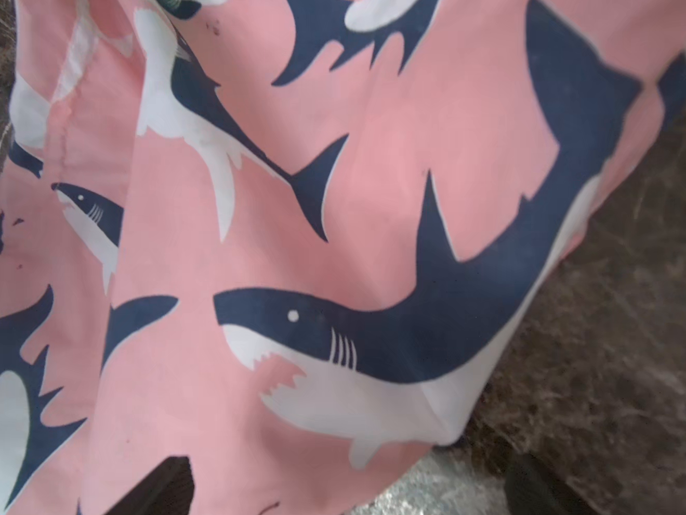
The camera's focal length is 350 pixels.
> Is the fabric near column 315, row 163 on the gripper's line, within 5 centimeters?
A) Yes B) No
B
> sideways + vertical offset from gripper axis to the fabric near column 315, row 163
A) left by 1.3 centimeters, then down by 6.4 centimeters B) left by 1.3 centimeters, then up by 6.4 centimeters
B
